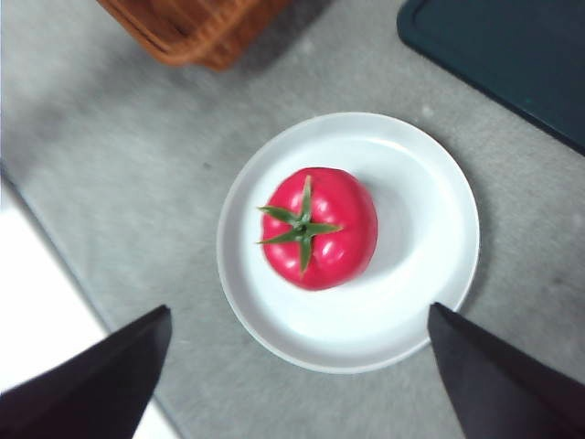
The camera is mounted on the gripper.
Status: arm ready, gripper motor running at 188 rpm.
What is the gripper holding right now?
The gripper isn't holding or touching anything.
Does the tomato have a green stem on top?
Yes, it does.
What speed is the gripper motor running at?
The gripper motor is running at 188 rpm.
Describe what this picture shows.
A red tomato with a green top sits on a pale round plate on a grey surface, with a brown basket-like object and a dark flat item near the top and two dark gripper fingers at the bottom.
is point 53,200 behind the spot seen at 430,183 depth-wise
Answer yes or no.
yes
